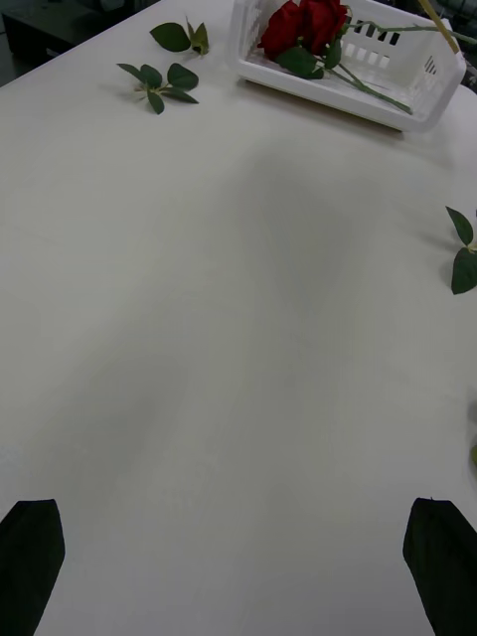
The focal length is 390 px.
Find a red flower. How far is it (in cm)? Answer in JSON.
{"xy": [283, 30], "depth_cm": 66.4}
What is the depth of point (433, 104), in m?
0.619
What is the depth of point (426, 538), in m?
0.096
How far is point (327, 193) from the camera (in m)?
0.523
